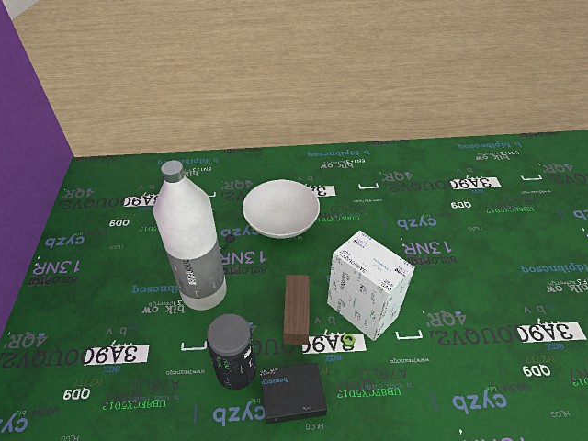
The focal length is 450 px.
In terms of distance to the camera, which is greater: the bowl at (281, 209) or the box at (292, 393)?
the bowl
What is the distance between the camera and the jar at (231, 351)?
62.2cm
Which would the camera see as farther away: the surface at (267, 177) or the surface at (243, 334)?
the surface at (267, 177)
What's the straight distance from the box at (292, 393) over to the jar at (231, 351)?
13.8cm
